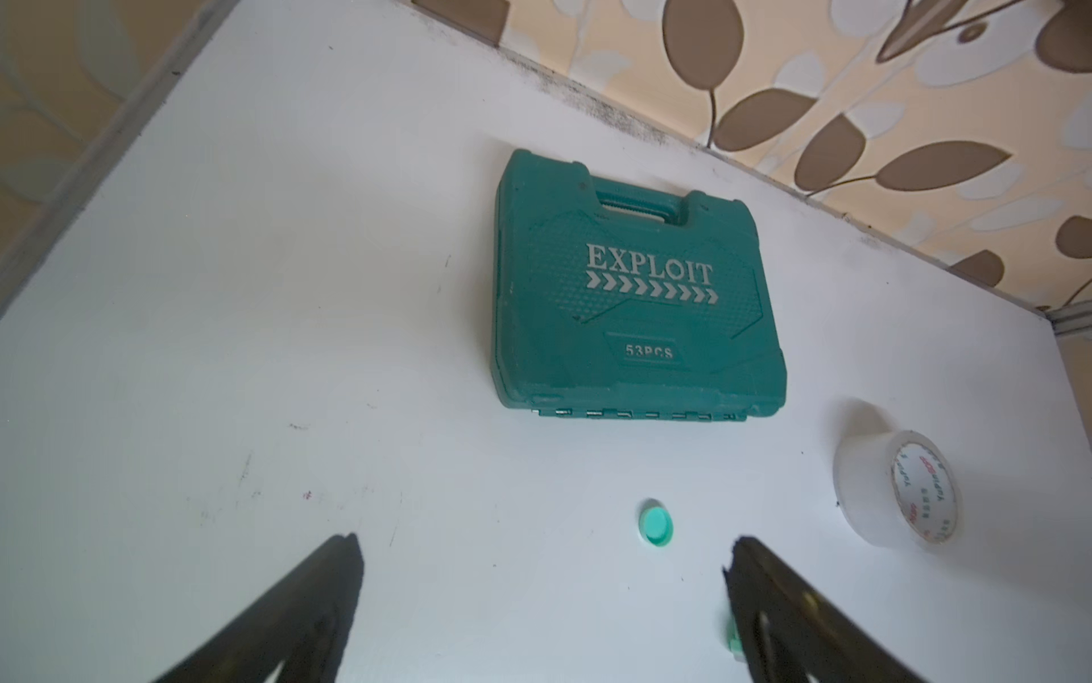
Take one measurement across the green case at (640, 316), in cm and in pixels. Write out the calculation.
True span ≈ 19.8 cm
Edges: (637, 418), (644, 188)
Span in pixels = √((644 − 637)² + (418 − 188)²) = 230 px
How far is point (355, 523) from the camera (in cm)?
24.3
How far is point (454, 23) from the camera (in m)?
0.406
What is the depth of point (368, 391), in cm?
26.9
